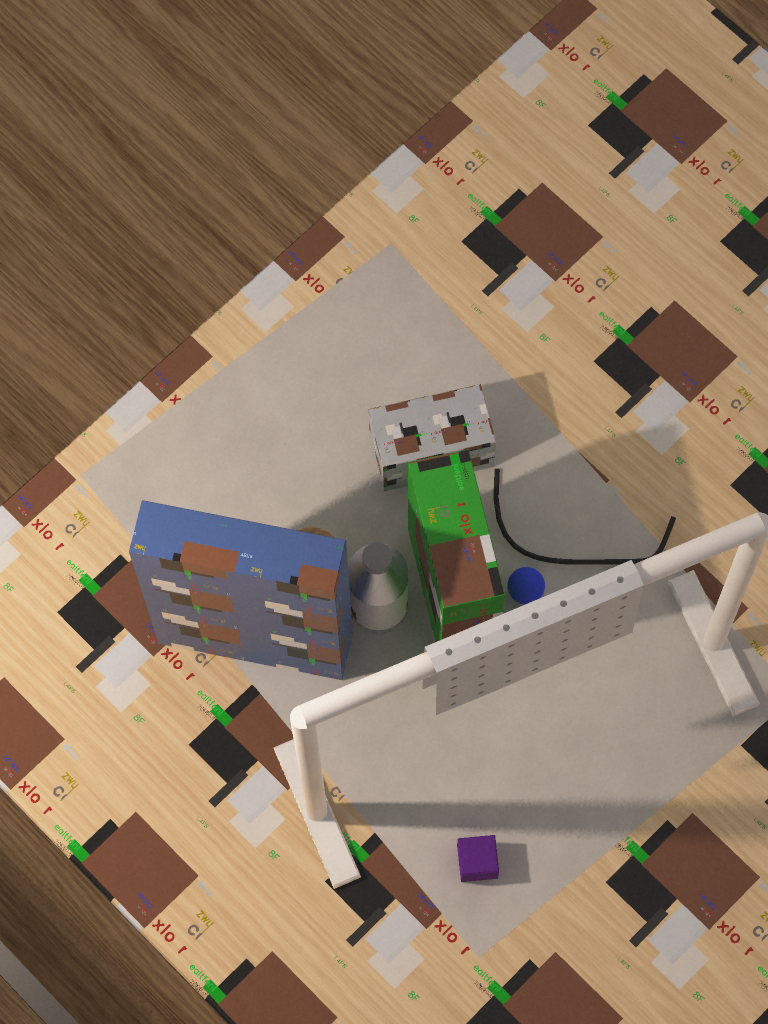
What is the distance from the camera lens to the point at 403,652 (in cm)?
277.2

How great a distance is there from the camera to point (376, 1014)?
265.0 cm

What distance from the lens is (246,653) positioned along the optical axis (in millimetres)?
2740

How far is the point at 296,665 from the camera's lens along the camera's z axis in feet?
9.002

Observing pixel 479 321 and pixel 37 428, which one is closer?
pixel 479 321

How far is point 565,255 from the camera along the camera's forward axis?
292.0 cm

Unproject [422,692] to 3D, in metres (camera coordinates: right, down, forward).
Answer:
(0.040, 0.190, 2.758)

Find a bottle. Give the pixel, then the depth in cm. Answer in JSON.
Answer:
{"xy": [378, 588], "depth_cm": 265.4}

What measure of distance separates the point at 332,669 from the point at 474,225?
547 mm

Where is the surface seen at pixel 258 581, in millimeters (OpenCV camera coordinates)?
(-119, 66, 2484)

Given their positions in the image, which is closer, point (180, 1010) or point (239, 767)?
point (239, 767)

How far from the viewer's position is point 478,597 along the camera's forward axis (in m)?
2.572

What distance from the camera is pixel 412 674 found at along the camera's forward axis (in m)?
2.344

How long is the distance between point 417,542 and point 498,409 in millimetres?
220

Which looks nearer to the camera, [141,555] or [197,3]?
[141,555]

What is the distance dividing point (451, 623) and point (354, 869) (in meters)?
0.279

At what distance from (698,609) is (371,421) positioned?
1.308 feet

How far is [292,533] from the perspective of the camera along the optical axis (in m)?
2.484
